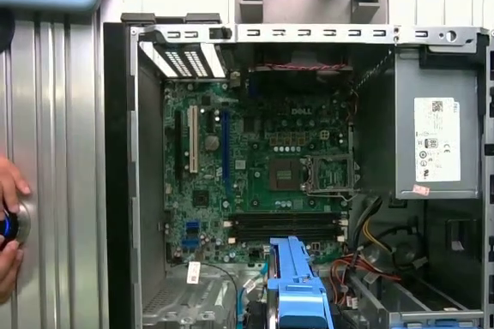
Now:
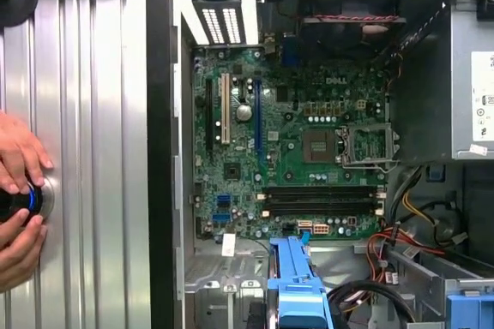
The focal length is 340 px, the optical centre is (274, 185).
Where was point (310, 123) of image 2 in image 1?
[275, 153]
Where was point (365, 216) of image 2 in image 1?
[329, 241]
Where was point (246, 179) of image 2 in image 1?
[214, 206]
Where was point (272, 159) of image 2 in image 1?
[239, 187]
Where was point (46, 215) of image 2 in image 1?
[23, 239]
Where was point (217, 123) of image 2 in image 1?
[185, 153]
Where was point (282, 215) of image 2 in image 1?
[249, 241]
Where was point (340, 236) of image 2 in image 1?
hidden
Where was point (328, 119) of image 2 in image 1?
[292, 149]
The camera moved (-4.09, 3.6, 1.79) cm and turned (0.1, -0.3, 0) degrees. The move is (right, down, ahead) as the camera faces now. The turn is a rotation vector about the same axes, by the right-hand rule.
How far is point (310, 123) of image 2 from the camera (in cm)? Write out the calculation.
In image 1: (275, 153)
Lens distortion: small
Without the rotation = (275, 153) rotated by (-0.1, 0.3, 0) degrees = (277, 154)
Shift in x = 277 - 310 = -33 px
Pixels from centre = 277 - 274 = 3 px
Depth = (focal length × move right - pixels from centre × move ahead) / shift = (340 × (-4.09) - 3 × 1.79) / (-33) = (-1390.6 - 5.37) / (-33) = -1395.97 / (-33) = 42.3 cm
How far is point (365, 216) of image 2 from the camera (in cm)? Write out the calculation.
In image 1: (329, 241)
Lens distortion: small
Without the rotation = (329, 241) rotated by (-0.1, 0.3, 0) degrees = (331, 242)
Shift in x = 331 - 365 = -34 px
Pixels from centre = 331 - 274 = 57 px
Depth = (focal length × move right - pixels from centre × move ahead) / shift = (340 × (-4.09) - 57 × 1.79) / (-34) = (-1390.6 - 102.03) / (-34) = -1492.63 / (-34) = 43.9 cm
